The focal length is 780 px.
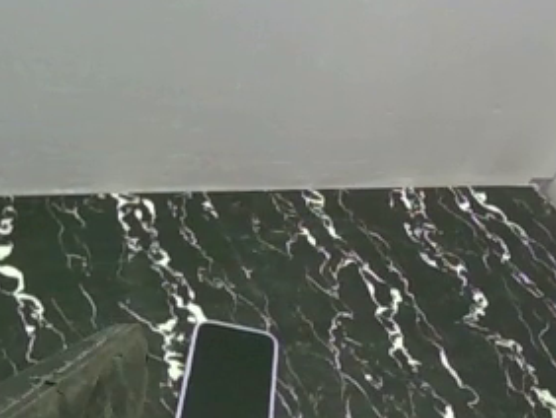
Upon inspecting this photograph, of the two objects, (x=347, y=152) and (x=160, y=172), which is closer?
(x=160, y=172)

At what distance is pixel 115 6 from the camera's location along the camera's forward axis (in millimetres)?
715

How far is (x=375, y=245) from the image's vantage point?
0.875 m

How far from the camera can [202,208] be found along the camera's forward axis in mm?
846

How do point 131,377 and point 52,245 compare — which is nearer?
point 131,377

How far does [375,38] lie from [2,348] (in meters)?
0.479

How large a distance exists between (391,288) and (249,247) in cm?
15.7

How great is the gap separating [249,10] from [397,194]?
0.325m

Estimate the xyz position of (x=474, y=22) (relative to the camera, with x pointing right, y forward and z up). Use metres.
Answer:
(0.225, 0.872, 0.213)

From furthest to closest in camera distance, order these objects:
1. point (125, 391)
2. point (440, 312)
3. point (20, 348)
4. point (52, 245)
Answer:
point (440, 312) > point (52, 245) > point (20, 348) > point (125, 391)

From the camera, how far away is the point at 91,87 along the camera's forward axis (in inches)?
29.71

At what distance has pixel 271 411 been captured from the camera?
638mm

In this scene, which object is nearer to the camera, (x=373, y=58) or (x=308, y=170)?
(x=373, y=58)

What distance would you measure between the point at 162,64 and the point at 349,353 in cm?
32.9

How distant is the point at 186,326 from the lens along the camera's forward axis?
0.701 metres

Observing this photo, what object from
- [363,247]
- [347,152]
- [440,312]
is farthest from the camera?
[347,152]

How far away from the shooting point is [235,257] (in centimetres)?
79.5

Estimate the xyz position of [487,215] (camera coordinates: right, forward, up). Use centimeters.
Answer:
(27.8, 99.6, -0.9)

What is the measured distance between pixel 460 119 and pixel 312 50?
0.244 metres

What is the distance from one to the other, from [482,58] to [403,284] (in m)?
0.295

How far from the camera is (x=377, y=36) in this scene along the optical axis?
837 millimetres

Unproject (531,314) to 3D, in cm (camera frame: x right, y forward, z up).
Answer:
(28.9, 84.8, -12.0)

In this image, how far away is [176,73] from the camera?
0.776 metres
